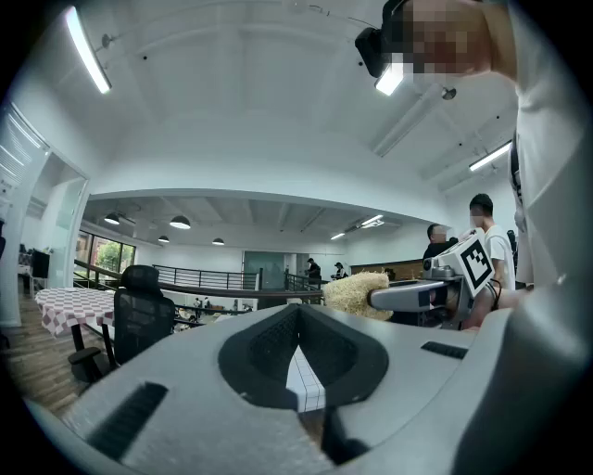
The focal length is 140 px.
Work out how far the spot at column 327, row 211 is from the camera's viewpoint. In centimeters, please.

534.0

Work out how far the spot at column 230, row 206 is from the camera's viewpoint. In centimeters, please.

517.6

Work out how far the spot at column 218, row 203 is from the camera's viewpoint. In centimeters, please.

493.2

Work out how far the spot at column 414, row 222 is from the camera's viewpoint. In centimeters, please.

244.4

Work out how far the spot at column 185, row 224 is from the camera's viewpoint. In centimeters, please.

280.9

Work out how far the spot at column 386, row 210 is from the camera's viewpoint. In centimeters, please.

208.9

